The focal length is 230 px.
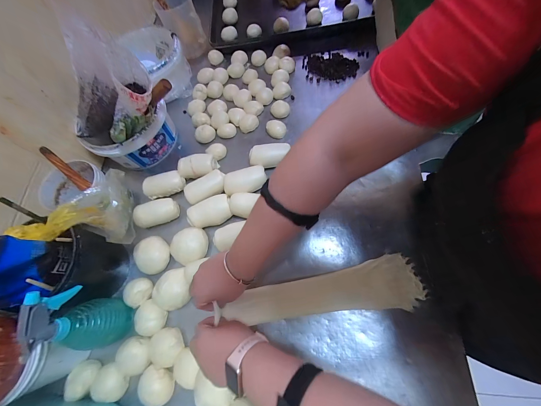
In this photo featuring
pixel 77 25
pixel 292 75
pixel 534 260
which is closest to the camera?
pixel 534 260

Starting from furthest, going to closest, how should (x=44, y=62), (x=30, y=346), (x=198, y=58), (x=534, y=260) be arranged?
(x=198, y=58) > (x=44, y=62) > (x=534, y=260) > (x=30, y=346)

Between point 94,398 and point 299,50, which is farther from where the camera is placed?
point 299,50

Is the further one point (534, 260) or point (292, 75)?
point (292, 75)

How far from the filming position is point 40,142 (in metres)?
0.465

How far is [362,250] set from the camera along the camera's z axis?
0.454 m

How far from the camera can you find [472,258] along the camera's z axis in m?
0.398

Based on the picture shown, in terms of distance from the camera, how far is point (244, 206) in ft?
1.590

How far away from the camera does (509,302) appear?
36.2cm

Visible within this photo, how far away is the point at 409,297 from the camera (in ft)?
1.331

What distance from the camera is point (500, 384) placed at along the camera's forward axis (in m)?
0.406

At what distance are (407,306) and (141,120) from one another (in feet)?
1.994

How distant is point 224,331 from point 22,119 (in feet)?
1.805

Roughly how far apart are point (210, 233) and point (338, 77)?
0.537 m

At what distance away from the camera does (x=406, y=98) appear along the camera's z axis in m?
0.193

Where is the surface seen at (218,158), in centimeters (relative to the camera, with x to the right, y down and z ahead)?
(-12.9, -11.0, 56.9)

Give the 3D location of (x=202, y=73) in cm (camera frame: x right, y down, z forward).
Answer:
(-19.8, -37.3, 65.6)

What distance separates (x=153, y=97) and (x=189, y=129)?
17.4cm

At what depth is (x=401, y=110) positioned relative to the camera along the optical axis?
0.654 feet

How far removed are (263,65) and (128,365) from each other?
30.50 inches

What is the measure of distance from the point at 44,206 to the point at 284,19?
0.790 meters

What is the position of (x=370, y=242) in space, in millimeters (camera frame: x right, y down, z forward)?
(201, 80, 456)

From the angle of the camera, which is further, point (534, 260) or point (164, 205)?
point (164, 205)
